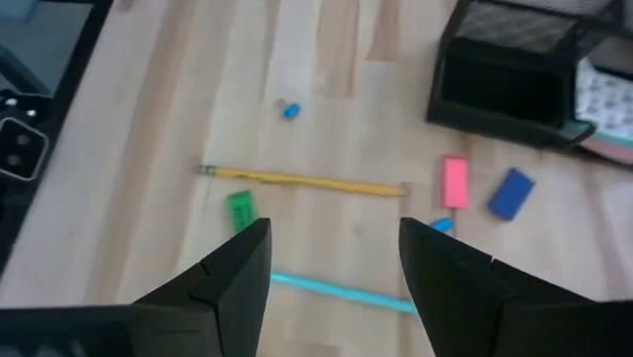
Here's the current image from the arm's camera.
* **distance from camera to the point at (276,267):** 268mm
* **the point at (592,80) z distance from camera:** 311mm
* **the yellow pencil at (304,182) distance to camera:** 289mm
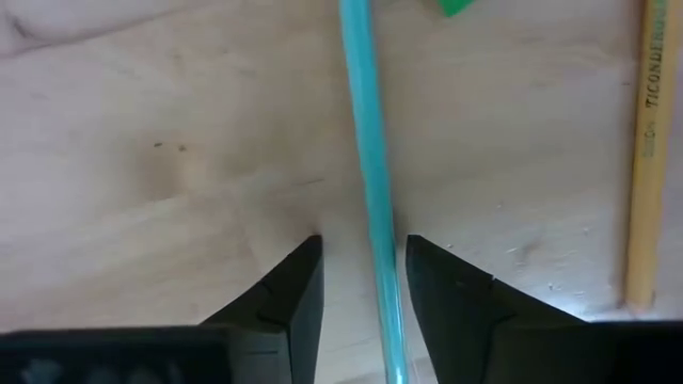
* **distance from camera to the yellow pencil at (648,150):** 107mm
* **the point at (344,315) z distance from camera:** 120mm
* **the green pen at (372,160) distance to camera:** 100mm
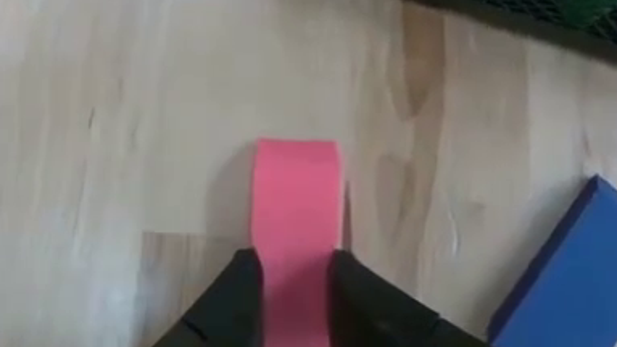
* **distance from camera to the dark blue block at (580,280):** 114mm
* **the point at (492,275) z distance from camera:** 117mm
* **the point at (419,13) distance to camera:** 129mm
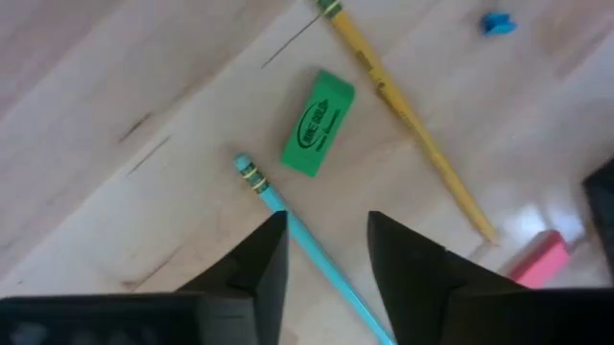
* **distance from camera to the green eraser at (317,136):** 153mm
* **the yellow pencil at (408,115) z distance from camera:** 164mm
* **the teal pencil at (307,243) distance to camera:** 165mm
